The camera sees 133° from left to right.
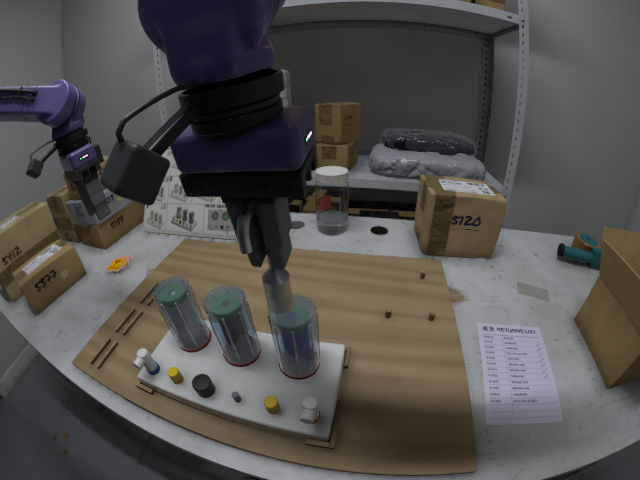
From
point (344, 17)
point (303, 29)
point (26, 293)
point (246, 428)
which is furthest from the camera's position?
point (303, 29)

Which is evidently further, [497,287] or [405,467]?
[497,287]

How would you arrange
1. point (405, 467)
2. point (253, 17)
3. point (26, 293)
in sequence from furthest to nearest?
point (26, 293) > point (405, 467) > point (253, 17)

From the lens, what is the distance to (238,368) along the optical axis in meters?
0.355

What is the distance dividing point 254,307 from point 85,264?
2.066 ft

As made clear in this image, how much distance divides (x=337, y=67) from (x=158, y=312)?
1002mm

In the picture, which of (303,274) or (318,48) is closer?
(303,274)

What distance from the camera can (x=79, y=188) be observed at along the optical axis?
0.370 metres

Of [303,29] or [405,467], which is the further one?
[303,29]

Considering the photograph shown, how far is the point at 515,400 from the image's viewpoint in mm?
298

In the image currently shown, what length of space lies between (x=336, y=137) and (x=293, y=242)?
35.5 centimetres

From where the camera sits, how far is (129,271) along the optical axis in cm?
61.6

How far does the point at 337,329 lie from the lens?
1.478 feet

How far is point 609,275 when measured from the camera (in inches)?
11.79

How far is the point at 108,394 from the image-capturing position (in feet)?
1.038

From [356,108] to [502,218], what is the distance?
0.554 m

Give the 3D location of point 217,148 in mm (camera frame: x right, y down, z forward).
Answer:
(-65, -58, 159)

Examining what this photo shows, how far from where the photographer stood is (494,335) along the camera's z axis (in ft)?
1.365

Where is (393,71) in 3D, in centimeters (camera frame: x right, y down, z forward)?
(27.8, -63.8, 88.5)

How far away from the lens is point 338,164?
848mm

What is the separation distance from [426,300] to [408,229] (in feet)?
1.001

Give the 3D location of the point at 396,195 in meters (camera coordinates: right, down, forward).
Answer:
(0.329, -0.192, 1.147)

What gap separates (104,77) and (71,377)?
1.601 m
